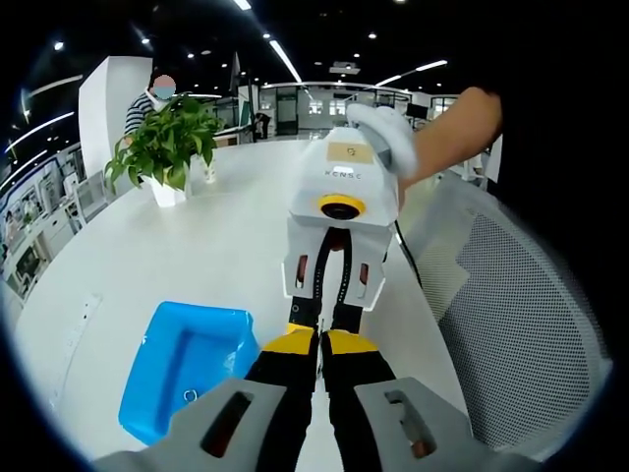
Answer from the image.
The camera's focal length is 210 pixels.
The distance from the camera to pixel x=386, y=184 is 10.6 centimetres.
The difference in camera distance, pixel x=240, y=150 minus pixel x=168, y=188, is 76.9 centimetres.
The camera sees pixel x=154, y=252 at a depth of 34.2 centimetres.
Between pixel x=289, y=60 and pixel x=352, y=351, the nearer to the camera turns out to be pixel x=352, y=351.
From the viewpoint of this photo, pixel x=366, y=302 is 14.8 centimetres away.
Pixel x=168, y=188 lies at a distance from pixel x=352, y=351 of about 66.1 centimetres.
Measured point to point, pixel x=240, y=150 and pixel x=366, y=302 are 141.0 centimetres apart.
